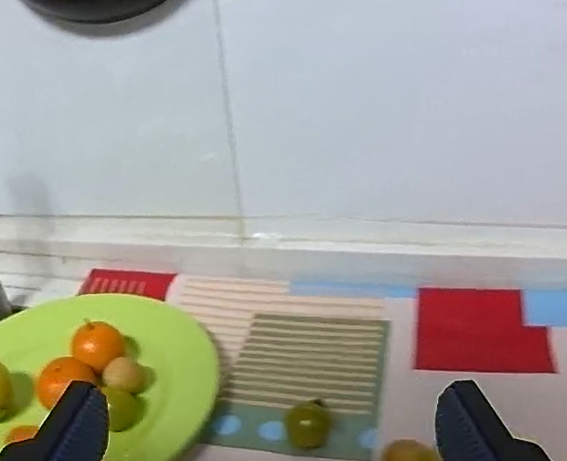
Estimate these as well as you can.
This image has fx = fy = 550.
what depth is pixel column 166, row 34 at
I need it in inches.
15.6 inches
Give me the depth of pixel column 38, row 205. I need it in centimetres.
50.2 centimetres
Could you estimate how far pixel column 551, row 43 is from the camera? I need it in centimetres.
33.6 centimetres
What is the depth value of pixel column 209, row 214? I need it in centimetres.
46.1 centimetres
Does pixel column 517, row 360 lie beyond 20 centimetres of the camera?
yes
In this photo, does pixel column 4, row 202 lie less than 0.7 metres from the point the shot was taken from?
yes
